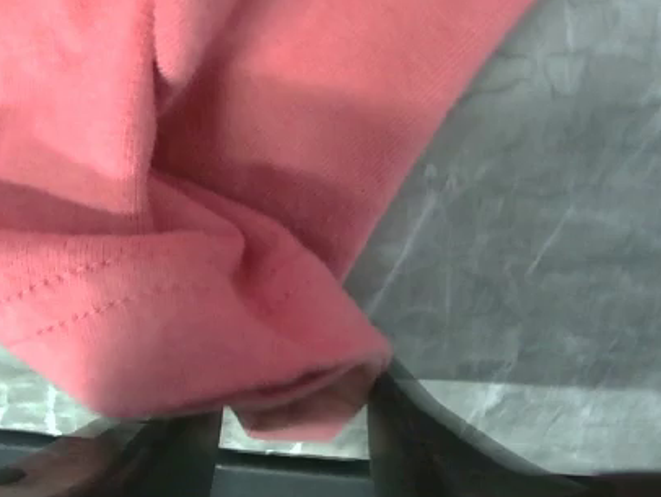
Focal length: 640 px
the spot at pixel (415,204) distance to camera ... 12.0cm
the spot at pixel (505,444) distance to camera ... 15.8cm
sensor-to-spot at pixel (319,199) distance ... 11.1cm
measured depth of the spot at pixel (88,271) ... 9.1cm
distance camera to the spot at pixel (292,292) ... 10.8cm
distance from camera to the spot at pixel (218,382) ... 9.9cm
